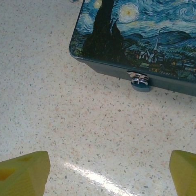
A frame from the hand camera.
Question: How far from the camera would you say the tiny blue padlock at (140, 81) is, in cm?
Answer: 19.5

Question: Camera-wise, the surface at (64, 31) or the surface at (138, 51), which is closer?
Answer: surface at (138, 51)

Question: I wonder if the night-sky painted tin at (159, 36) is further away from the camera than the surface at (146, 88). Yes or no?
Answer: no

